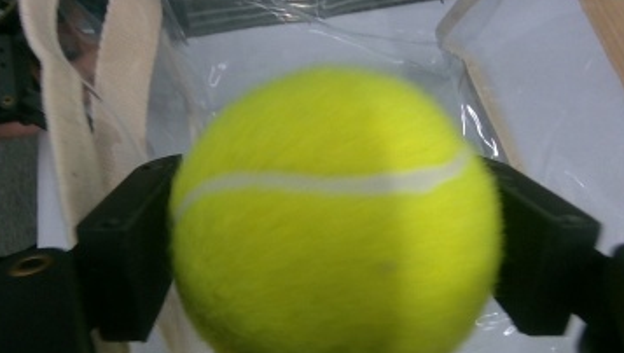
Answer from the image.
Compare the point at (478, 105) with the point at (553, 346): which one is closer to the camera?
The point at (553, 346)
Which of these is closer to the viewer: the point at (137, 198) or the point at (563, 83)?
The point at (137, 198)
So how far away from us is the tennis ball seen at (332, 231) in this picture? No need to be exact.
Approx. 2 inches
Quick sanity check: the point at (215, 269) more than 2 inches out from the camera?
Yep
